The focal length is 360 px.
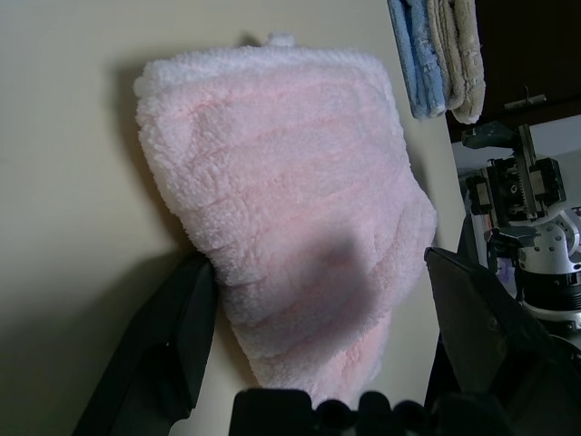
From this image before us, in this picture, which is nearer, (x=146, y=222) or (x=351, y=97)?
(x=146, y=222)

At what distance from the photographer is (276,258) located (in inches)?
4.47

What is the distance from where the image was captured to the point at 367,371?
0.474ft

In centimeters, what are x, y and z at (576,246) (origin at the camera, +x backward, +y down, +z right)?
(-38.4, 2.6, 31.1)

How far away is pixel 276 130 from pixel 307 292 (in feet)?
0.184

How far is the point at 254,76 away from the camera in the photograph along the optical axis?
118 mm

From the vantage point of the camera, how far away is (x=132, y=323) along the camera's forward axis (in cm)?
7.7

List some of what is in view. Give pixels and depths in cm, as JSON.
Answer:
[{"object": "pink cloth", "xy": [282, 201], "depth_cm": 11.8}]

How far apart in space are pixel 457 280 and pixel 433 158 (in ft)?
1.619

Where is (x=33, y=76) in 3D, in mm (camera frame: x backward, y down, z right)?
(-84, -35, -62)

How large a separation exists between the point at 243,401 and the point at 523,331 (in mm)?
59

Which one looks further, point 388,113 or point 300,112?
point 388,113

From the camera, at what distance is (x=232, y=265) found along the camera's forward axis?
0.345ft

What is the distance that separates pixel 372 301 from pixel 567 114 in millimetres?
2214

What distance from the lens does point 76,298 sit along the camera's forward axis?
0.088 m

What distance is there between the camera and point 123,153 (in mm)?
103

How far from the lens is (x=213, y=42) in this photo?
0.142m
